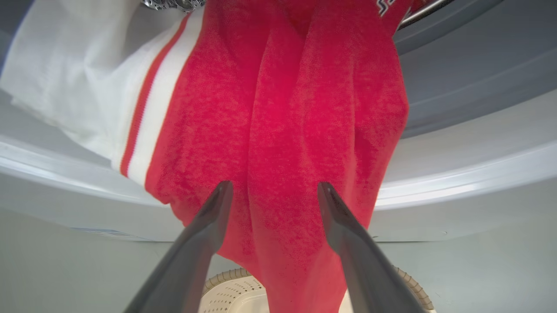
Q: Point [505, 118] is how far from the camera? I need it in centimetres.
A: 11.0
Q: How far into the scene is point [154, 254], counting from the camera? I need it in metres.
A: 0.338
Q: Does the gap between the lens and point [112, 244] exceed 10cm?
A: yes
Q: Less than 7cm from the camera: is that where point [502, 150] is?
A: no
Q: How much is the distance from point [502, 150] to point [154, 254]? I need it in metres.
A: 0.425
